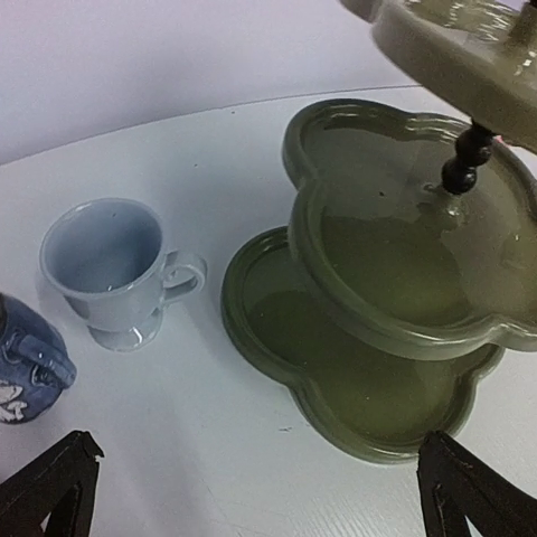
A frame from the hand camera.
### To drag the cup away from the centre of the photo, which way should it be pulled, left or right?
Left

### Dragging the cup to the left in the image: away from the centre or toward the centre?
Away from the centre

